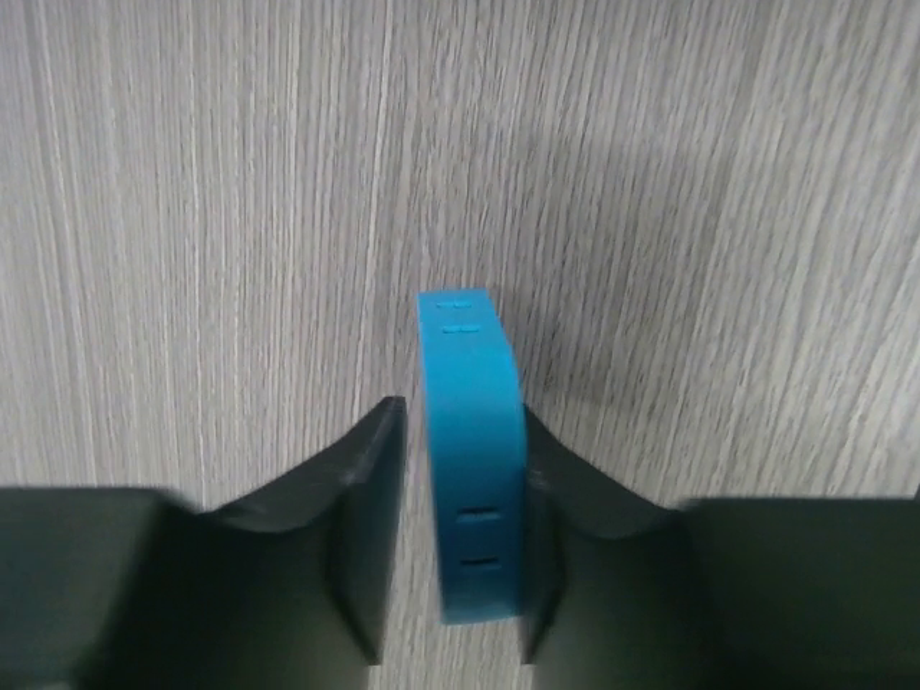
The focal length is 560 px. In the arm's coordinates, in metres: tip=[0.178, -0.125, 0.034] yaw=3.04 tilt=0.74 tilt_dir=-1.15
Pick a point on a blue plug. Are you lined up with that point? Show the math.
Blue plug: pixel (469, 446)
Spot straight below the gripper: (480, 390)
Error right in the picture ≈ 0.025 m
Error up in the picture ≈ 0.015 m (measured in the arm's xy plane; from this camera angle, the point appears below the landing spot)
Picture right, in the arm's axes = (cos(yaw), sin(yaw)) = (cos(3.04), sin(3.04)) = (-0.995, 0.101)
Picture up, in the arm's axes = (-sin(yaw), cos(yaw)) = (-0.101, -0.995)
Move = error right × picture right + error up × picture up = 0.025 × (-0.995, 0.101) + 0.015 × (-0.101, -0.995) = (-0.026, -0.012) m
Goal = tip + move = (0.178, -0.125) + (-0.026, -0.012) = (0.152, -0.137) m
Length of the move = √((-0.026)² + (-0.012)²) = 0.029 m
Lined up (within 0.02 m)? 0.029 ≥ 0.02, so no
